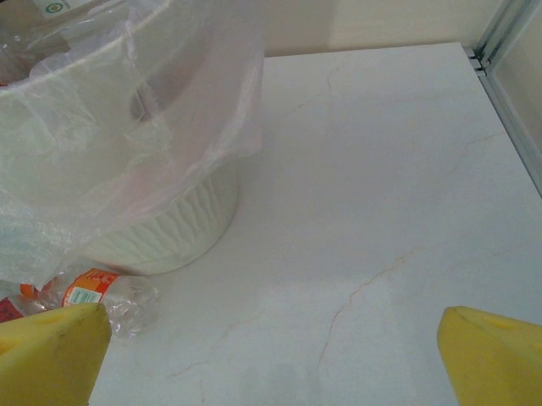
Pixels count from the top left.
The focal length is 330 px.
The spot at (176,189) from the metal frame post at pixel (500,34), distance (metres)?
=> about 0.626 metres
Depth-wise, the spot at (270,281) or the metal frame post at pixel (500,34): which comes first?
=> the spot at (270,281)
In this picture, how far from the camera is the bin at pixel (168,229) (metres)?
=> about 0.310 metres
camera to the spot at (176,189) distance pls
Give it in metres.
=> about 0.201 metres
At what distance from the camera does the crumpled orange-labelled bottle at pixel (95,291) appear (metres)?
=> about 0.338 metres
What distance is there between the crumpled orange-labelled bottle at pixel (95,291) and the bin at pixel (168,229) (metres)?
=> about 0.110 metres
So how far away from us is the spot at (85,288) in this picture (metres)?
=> about 0.339 metres
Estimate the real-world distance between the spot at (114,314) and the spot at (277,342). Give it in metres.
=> about 0.171 metres
